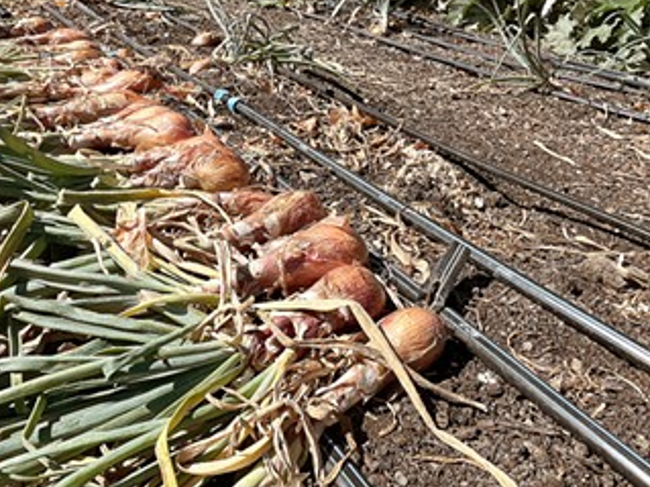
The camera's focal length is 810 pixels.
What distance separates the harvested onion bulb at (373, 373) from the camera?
687 mm
